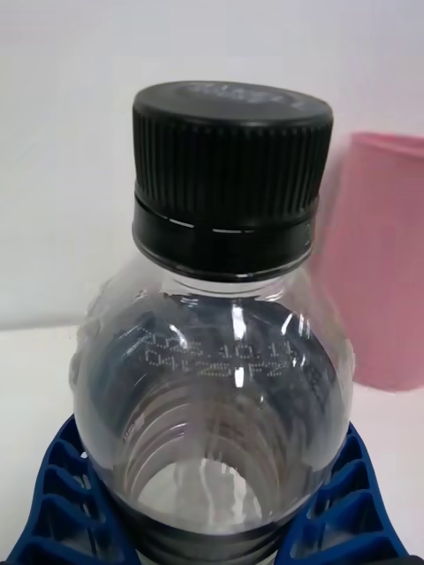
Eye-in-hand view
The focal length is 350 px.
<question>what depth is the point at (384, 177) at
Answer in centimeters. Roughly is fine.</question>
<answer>Estimated at 27 cm.</answer>
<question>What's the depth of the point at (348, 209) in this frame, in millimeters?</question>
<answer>311 mm.</answer>
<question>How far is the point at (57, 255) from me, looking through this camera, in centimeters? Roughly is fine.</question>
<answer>I'd estimate 36 cm.</answer>
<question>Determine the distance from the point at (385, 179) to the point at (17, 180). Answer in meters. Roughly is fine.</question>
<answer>Estimated: 0.32 m.</answer>
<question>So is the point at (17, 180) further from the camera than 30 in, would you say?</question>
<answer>No</answer>
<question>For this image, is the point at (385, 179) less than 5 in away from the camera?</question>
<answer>No</answer>
